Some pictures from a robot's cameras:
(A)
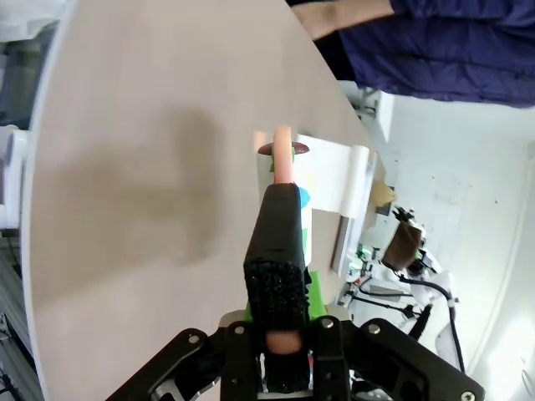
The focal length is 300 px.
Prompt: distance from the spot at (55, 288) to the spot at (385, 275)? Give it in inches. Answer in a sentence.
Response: A straight line from the spot at (55, 288) to the spot at (385, 275) would be 93.2 in long.

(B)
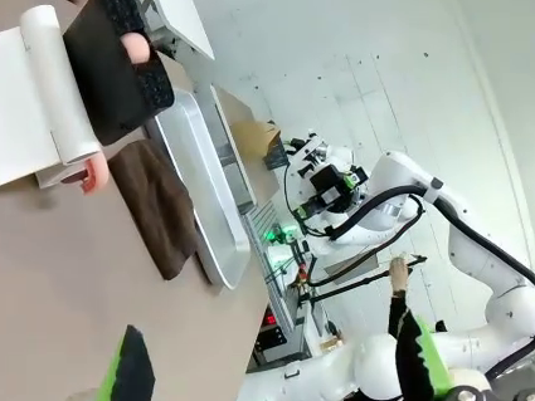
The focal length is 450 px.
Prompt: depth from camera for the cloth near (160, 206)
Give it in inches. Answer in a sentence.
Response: The estimated depth of the cloth near (160, 206) from the camera is 22.7 in.

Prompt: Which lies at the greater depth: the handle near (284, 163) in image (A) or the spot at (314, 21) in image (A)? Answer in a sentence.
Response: Between the handle near (284, 163) in image (A) and the spot at (314, 21) in image (A), the object deeper in the scene is the spot at (314, 21) in image (A).

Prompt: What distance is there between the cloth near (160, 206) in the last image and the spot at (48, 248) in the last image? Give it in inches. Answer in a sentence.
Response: The direct distance between the cloth near (160, 206) in the last image and the spot at (48, 248) in the last image works out to 9.6 in.

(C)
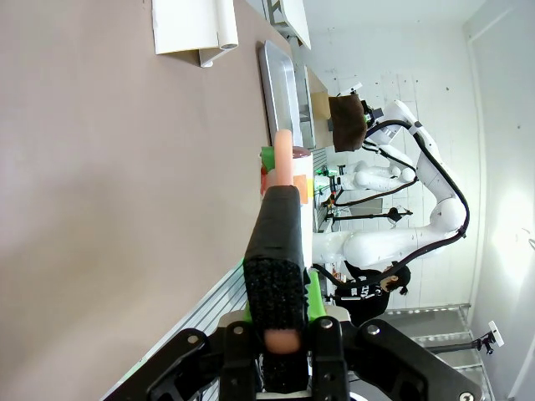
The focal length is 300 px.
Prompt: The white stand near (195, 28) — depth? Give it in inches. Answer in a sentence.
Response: The depth at the white stand near (195, 28) is 13.5 in.

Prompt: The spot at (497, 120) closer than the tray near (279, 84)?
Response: No.

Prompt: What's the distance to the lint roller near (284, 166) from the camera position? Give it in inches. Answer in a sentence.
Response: The photo places the lint roller near (284, 166) at a depth of 7.0 in.

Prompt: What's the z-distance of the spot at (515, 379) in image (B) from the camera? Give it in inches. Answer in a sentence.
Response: The camera is separated from the spot at (515, 379) in image (B) by 169.6 in.

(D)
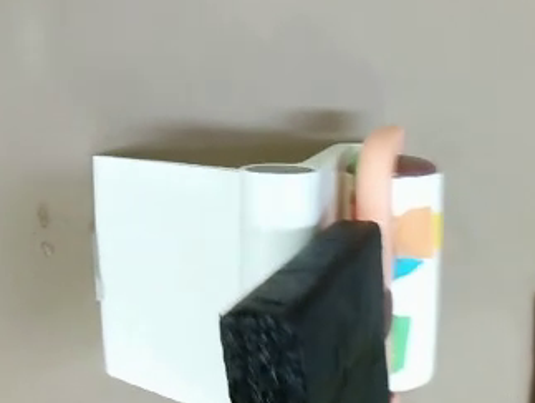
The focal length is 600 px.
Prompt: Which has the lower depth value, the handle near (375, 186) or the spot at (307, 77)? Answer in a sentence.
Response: In this photo, of the handle near (375, 186) and the spot at (307, 77), the one closer to the camera is the handle near (375, 186).

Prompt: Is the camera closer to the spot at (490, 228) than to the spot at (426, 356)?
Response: No.

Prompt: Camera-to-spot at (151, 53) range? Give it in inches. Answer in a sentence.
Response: The estimated depth of the spot at (151, 53) from the camera is 10.0 in.

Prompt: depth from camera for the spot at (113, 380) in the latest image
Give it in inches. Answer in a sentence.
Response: The spot at (113, 380) in the latest image has a depth from the camera of 10.7 in.

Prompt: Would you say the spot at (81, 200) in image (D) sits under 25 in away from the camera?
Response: Yes.

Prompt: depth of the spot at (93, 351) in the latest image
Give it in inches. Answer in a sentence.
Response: The spot at (93, 351) in the latest image appears at a camera distance of 10.5 in.

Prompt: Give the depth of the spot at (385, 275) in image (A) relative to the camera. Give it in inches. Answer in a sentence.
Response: The spot at (385, 275) in image (A) is at a depth of 88.2 in.

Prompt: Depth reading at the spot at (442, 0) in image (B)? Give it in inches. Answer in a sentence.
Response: The photo places the spot at (442, 0) in image (B) at a depth of 152.1 in.

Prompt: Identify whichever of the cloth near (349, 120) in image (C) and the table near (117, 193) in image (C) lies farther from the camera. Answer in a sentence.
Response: Of the two, the cloth near (349, 120) in image (C) and the table near (117, 193) in image (C), the farther is the cloth.

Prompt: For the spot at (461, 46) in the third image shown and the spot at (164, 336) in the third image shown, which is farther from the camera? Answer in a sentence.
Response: Of the spot at (461, 46) in the third image shown and the spot at (164, 336) in the third image shown, the more remote from the camera is the spot at (461, 46) in the third image shown.

